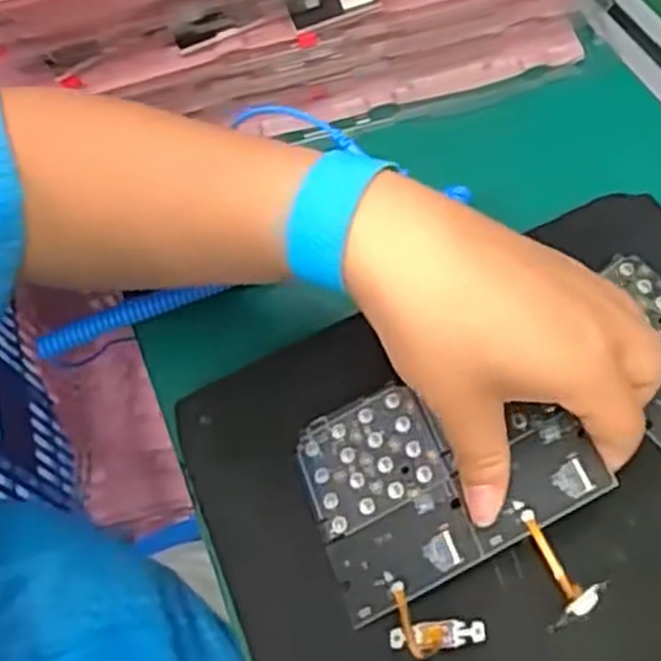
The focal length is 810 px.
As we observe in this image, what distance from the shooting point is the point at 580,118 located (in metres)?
0.424

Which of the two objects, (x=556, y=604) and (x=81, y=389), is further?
(x=81, y=389)

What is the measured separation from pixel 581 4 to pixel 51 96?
28.3 cm

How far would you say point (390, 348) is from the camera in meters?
0.283

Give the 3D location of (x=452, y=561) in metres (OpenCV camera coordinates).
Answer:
(0.047, 0.084, 0.312)

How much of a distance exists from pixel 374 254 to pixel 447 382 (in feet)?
0.176

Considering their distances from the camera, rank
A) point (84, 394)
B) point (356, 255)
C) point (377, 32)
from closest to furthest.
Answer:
point (356, 255) → point (377, 32) → point (84, 394)

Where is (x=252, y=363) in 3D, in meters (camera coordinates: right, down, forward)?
(-0.033, 0.013, 0.380)

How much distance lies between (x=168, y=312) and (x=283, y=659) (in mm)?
164

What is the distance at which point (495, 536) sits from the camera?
306mm

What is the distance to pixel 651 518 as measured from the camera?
31.5cm

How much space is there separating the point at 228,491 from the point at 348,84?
22.0 centimetres

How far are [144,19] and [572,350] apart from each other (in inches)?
10.47

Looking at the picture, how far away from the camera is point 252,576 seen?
0.339 metres

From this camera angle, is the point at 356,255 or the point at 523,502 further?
the point at 523,502

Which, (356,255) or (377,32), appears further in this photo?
(377,32)

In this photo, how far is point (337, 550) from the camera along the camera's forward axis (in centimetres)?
33.2

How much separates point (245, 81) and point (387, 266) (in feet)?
0.662

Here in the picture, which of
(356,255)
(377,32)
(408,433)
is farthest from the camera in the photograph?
(377,32)

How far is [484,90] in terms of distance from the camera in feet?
1.418

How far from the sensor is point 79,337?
1.315 feet

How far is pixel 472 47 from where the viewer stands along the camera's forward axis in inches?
17.00

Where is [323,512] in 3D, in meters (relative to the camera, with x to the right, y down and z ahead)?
(-0.001, 0.070, 0.339)
